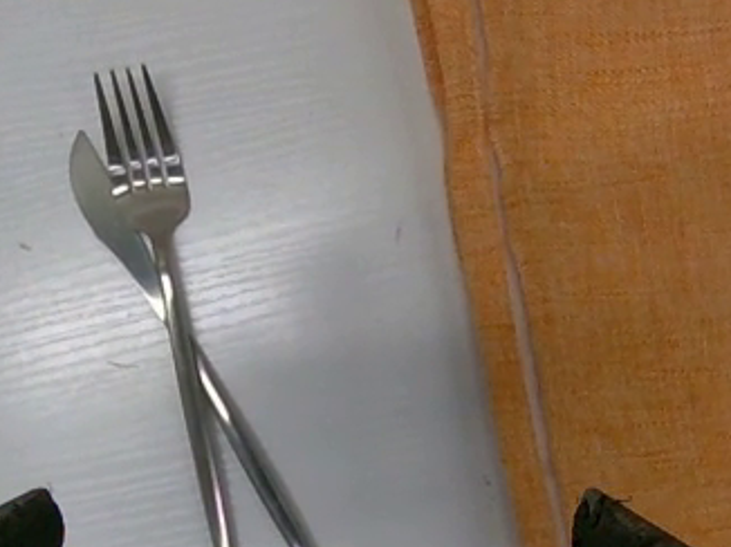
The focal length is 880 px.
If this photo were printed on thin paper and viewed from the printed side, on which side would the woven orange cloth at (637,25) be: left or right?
right
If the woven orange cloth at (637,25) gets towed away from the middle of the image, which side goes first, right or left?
right
